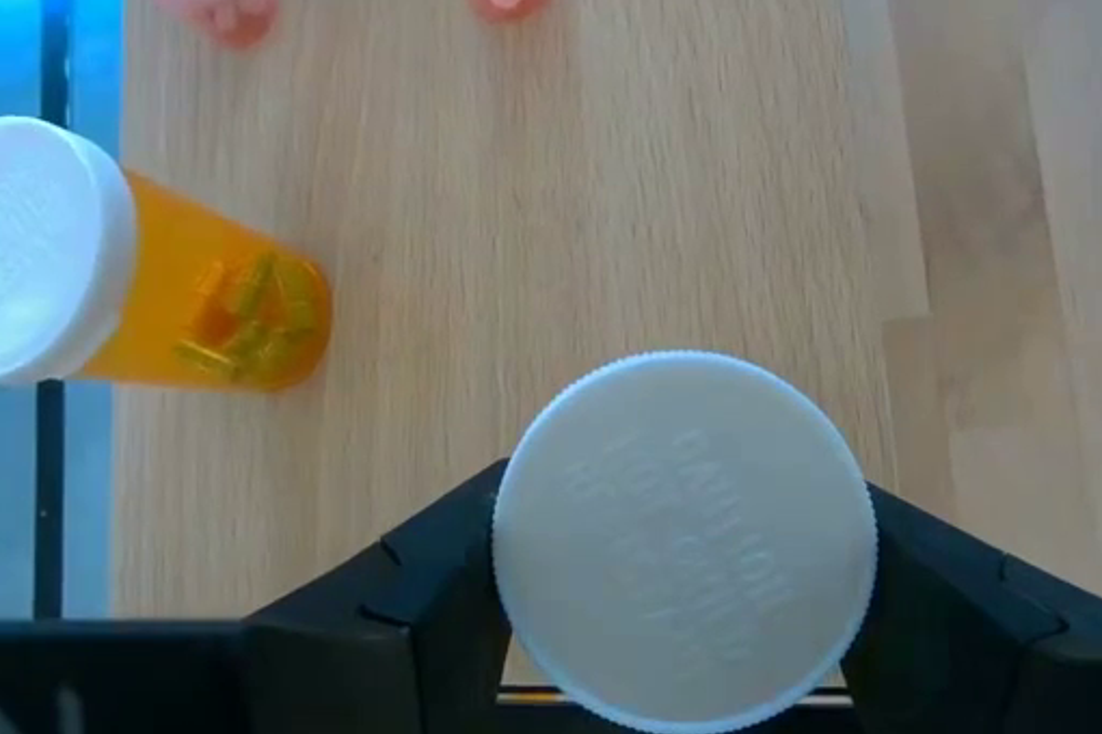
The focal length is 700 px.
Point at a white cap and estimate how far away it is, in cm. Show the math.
Pixel: (24, 212)
Opposite edges: (23, 119), (23, 381)
Size in pixels = 381 − 119 = 262 px
Actual size ≈ 4.7 cm
Distance = focal length × actual size ÷ size in pixels = 700 × 4.7 ÷ 262 = 12.6 cm
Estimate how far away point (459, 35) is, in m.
0.18
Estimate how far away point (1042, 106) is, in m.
0.28
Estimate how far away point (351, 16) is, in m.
0.19
